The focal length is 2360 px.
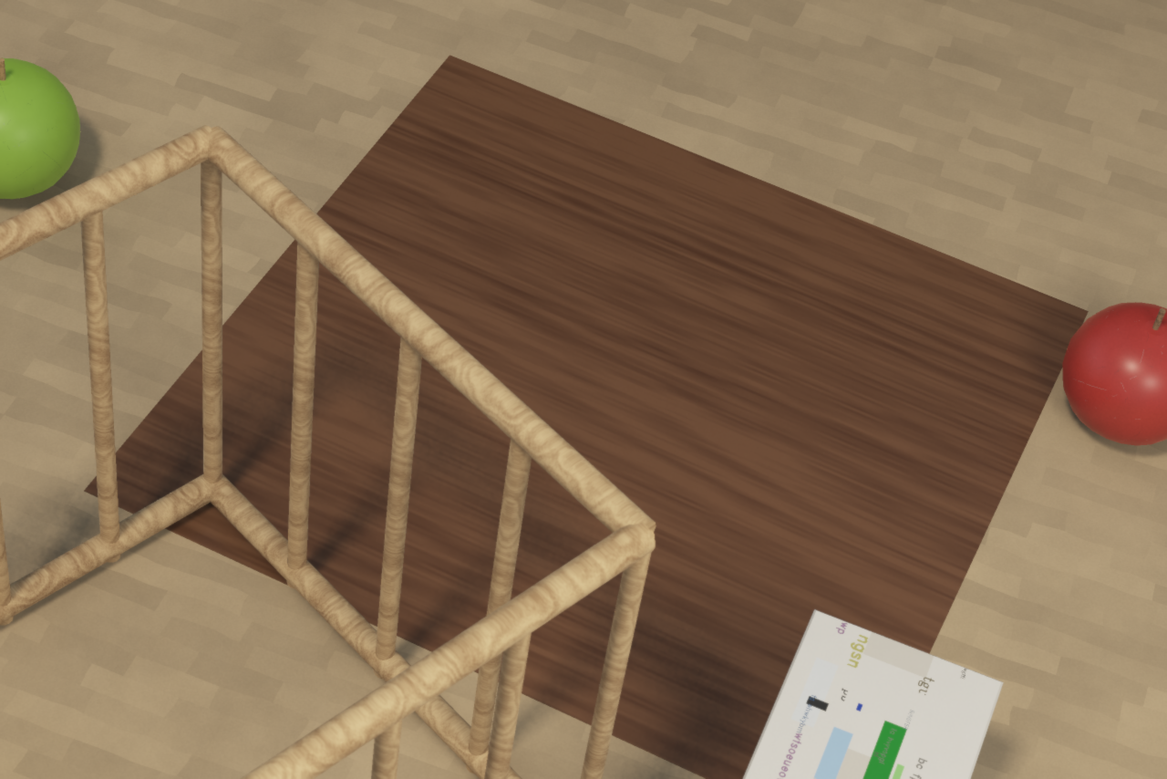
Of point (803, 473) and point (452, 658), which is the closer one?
point (452, 658)

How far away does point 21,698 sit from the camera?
0.842 m

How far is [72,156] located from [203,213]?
0.220 meters

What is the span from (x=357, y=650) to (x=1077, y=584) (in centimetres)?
28.7

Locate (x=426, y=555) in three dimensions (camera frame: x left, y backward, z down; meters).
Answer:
(0.060, -0.905, 0.064)

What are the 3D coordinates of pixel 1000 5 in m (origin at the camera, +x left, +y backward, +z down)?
(-0.208, -1.177, -0.192)

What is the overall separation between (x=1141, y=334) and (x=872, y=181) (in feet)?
0.566

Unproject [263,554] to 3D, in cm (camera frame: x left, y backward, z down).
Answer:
(12.0, -88.7, 6.2)

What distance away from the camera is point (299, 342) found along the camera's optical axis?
2.584 feet

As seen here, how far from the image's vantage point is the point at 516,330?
0.990 m

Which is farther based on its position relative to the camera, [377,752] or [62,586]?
[62,586]

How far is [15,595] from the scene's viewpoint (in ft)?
2.811

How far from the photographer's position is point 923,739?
0.788 metres

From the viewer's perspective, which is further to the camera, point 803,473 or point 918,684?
point 803,473

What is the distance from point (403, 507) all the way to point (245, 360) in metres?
0.193

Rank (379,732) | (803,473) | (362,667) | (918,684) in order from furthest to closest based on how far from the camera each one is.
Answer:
(803,473) > (362,667) > (918,684) > (379,732)

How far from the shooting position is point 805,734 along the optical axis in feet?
2.571

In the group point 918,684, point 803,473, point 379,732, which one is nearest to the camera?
point 379,732

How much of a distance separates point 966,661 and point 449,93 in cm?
36.8

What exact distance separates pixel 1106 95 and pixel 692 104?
8.10 inches

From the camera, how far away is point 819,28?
1.148 m

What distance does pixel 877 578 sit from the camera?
0.923 meters

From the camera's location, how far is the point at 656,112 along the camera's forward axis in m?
1.093
